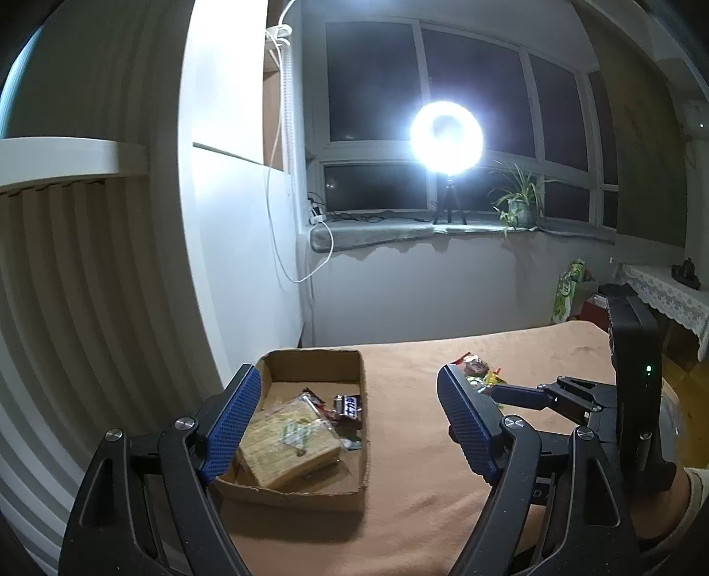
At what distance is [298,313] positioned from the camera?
35.24 inches

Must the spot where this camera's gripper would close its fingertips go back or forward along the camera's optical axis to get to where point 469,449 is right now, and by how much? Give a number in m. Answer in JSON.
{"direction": "back", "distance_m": 0.055}

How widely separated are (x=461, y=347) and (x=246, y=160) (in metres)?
0.56

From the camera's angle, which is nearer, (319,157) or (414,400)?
(414,400)

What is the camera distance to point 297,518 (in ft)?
0.71

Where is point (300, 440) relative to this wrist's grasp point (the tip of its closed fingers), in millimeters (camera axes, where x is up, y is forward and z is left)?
(-128, 143, 54)

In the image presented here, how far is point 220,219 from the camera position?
329mm

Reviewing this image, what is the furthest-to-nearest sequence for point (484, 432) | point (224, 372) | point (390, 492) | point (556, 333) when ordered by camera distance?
point (556, 333) → point (224, 372) → point (390, 492) → point (484, 432)

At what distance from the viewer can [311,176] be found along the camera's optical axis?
1490 millimetres

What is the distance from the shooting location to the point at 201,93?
23.1 cm

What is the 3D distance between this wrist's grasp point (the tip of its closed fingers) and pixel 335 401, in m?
0.27

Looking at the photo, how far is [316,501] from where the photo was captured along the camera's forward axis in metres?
0.20

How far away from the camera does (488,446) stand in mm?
65

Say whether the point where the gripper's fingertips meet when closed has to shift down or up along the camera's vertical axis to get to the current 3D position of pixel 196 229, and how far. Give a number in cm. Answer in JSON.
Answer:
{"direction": "up", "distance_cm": 10.6}

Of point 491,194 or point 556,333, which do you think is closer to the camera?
point 556,333

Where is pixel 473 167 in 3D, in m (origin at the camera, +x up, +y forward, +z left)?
(0.831, 1.499, -0.810)

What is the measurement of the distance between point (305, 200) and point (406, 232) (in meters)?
0.44

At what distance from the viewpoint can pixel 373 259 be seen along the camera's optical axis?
92.7cm

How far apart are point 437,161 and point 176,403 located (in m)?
1.03

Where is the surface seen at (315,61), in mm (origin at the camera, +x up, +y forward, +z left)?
(1468, 1233, 212)

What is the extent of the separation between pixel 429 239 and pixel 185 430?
93.2 centimetres

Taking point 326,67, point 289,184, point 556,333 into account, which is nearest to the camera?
point 556,333

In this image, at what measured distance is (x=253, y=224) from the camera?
47.7 centimetres

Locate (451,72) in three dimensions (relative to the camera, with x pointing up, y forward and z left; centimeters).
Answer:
(147.7, 126.5, -67.9)

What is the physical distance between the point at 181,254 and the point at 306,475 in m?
0.28

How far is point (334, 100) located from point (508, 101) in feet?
4.04

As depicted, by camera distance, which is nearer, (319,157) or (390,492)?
(390,492)
